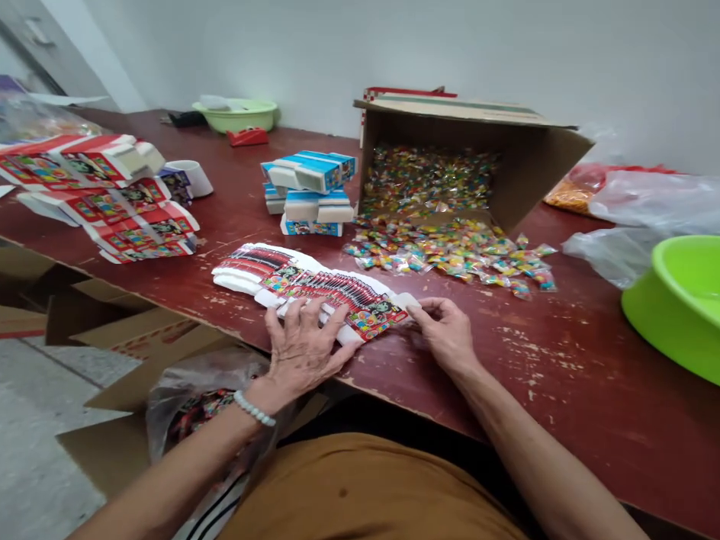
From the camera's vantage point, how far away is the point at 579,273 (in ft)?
1.676

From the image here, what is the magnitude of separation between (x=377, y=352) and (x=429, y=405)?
0.342 ft

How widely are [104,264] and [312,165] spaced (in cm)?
48.3

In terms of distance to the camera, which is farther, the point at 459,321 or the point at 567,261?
the point at 567,261

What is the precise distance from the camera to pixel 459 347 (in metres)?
0.286

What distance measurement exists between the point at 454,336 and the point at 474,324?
0.129 m

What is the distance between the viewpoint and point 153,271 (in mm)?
471

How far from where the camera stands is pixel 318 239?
55.6 centimetres

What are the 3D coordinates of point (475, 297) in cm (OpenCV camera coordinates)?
(21.3, 6.8, 44.2)

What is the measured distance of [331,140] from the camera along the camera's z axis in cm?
110.3

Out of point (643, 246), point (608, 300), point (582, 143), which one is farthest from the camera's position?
point (643, 246)

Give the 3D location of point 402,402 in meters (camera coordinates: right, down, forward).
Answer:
(0.054, 0.224, 0.308)

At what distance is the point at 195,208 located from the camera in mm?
643

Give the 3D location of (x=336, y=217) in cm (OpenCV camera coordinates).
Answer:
(-4.7, -14.2, 49.1)

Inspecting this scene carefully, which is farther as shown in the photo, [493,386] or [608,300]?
[608,300]

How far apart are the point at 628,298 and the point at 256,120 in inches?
55.63

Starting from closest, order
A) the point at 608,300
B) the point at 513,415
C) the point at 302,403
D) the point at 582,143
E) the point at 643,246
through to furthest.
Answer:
1. the point at 513,415
2. the point at 582,143
3. the point at 608,300
4. the point at 643,246
5. the point at 302,403

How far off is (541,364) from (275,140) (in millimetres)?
1401

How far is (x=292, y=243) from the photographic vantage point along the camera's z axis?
0.539m

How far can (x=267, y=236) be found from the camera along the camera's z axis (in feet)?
1.813

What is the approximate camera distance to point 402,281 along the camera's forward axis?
463 millimetres

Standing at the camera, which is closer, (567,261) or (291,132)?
(567,261)

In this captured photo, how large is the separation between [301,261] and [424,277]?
9.56 inches
